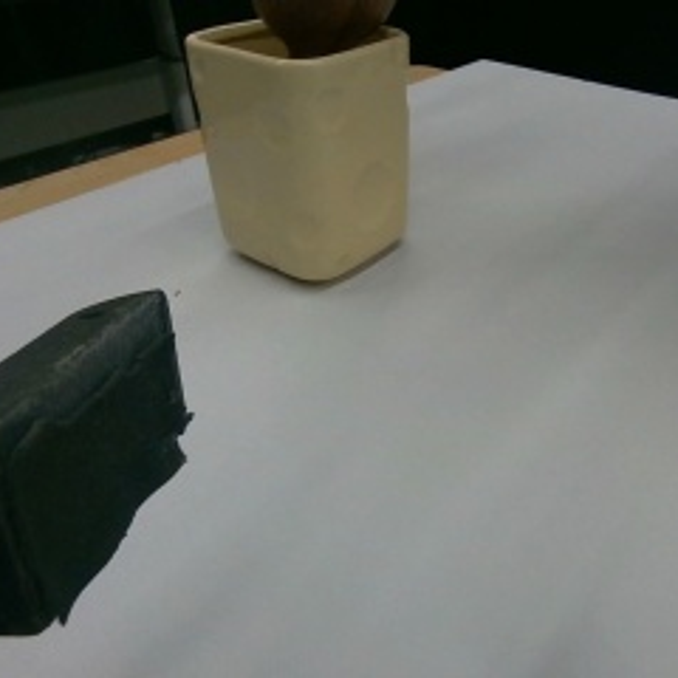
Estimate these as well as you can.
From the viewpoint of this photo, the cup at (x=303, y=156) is 26.6 centimeters away.
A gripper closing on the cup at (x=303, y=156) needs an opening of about 9.7 centimeters.
